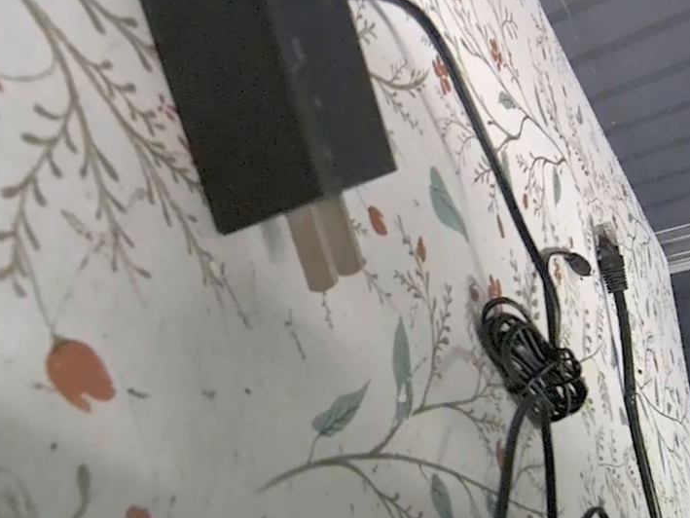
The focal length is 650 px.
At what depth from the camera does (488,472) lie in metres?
0.217

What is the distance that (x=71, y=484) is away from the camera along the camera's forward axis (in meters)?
0.085

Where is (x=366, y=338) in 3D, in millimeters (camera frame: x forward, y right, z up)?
(168, 5, -20)

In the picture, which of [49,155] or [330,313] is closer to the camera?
[49,155]

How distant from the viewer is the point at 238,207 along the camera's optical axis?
0.123 metres

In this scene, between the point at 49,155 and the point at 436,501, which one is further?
the point at 436,501

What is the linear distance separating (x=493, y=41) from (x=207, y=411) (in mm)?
276

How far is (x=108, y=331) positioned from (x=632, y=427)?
412mm

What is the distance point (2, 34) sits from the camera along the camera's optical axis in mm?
95

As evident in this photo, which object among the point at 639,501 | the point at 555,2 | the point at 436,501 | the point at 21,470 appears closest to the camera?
the point at 21,470

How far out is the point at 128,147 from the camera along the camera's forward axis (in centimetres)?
11.2

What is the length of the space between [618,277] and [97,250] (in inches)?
16.17

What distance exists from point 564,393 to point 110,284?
0.199 metres

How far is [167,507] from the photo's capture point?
0.099 meters

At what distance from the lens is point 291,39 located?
0.116m

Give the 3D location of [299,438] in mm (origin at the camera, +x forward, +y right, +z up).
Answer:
(133, -10, -35)

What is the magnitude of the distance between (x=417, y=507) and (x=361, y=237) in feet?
0.225

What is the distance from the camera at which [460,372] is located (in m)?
0.217

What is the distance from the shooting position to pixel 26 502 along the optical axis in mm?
79

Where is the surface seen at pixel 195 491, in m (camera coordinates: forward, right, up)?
(0.105, -0.025, -0.037)

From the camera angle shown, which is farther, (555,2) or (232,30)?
(555,2)

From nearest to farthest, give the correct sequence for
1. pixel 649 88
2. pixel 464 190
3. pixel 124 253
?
1. pixel 124 253
2. pixel 464 190
3. pixel 649 88

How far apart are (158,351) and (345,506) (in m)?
0.060
